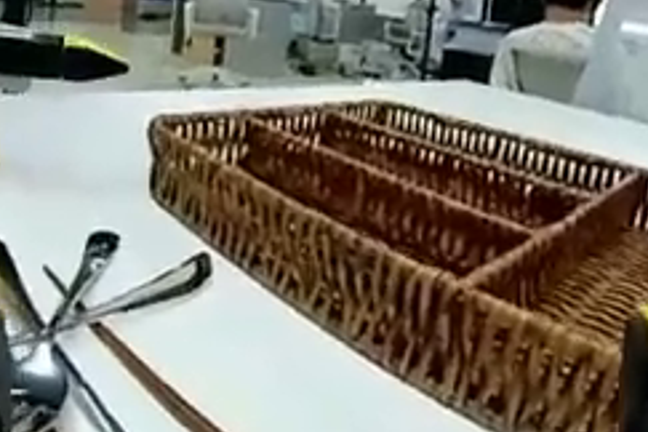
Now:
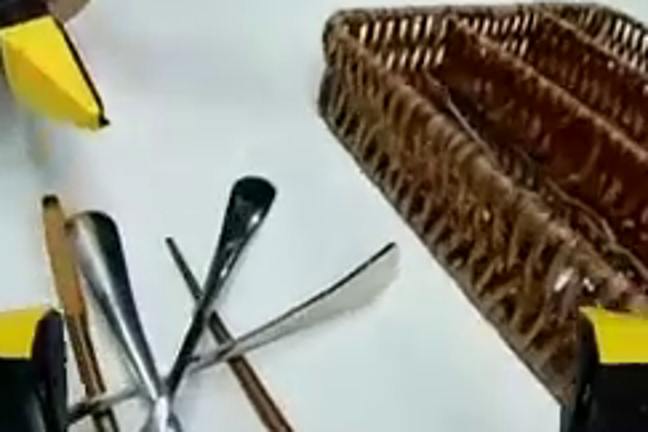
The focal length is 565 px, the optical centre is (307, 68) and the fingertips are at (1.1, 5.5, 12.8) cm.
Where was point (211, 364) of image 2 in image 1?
[79, 325]
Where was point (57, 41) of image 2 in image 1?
out of view
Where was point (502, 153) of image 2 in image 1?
[296, 207]
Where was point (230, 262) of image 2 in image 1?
[89, 277]
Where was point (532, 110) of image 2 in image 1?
[312, 170]
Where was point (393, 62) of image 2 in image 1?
[205, 152]
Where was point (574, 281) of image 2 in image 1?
[354, 267]
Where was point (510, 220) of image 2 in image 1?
[300, 235]
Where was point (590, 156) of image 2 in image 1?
[357, 192]
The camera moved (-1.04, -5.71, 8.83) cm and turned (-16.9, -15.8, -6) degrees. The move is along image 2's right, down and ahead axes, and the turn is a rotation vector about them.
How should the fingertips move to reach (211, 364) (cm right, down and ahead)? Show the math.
Same point in image 1: (79, 325)
Lens distortion: large, but it mostly cancels out here
Corrected for the turn = (79, 325) rotated by (16.9, 15.8, 6) degrees = (243, 118)
Parallax in y = 118 - 364 = -246 px
Pixels from centre = 118 - 68 = 50 px
Depth = (focal length * move down - pixels from centre * move ahead) / parallax = (565 * (-5.71) - 50 * 8.83) / (-246) = (-3226.15 - 441.5) / (-246) = -3667.65 / (-246) = 14.9 cm
Right of the camera ≈ -2.8 cm
Down from the camera ≈ 8.8 cm
From the fingertips = (right, down, depth) - fingertips = (-2.8, 8.8, 14.9) - (1.1, 5.5, 12.8) = (-3.9, 3.3, 2.1) cm
If I closed now, would that point be between the fingertips? no
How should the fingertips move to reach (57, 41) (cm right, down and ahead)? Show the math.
Same point in image 1: out of view, so can't triangulate
Depth by eye ≈ 17.5 cm
Right of the camera ≈ -8.4 cm
Down from the camera ≈ -0.9 cm
From the fingertips = (right, down, depth) - fingertips = (-8.4, -0.9, 17.5) - (1.1, 5.5, 12.8) = (-9.5, -6.4, 4.7) cm
If I closed now, would that point be between the fingertips? no
